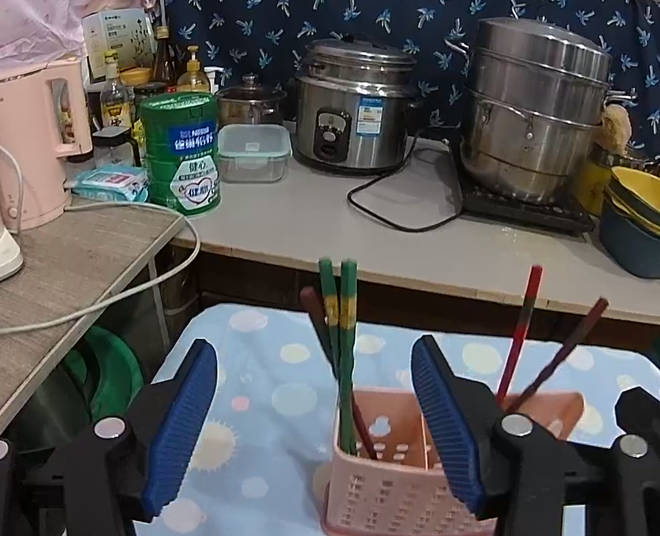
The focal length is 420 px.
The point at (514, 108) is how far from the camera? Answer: roughly 627 millimeters
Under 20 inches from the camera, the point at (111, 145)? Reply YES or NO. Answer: NO
